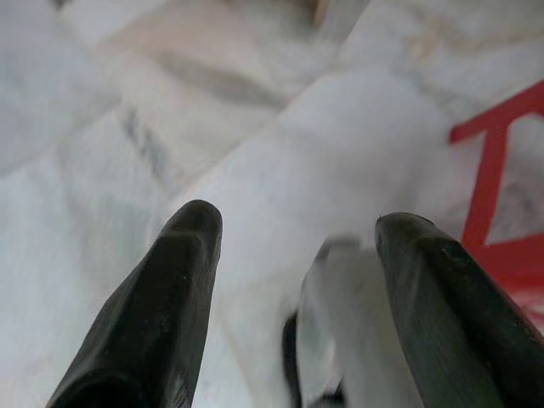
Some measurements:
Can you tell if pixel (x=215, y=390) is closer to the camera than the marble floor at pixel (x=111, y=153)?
yes
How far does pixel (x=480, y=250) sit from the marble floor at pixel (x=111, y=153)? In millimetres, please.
Close to 579 mm.
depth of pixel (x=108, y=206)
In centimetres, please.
Around 56 cm.
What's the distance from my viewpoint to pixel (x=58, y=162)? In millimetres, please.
Estimated at 575 mm.
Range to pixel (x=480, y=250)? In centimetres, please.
Roughly 45 cm from the viewpoint.
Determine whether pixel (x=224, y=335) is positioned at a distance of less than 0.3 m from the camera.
no
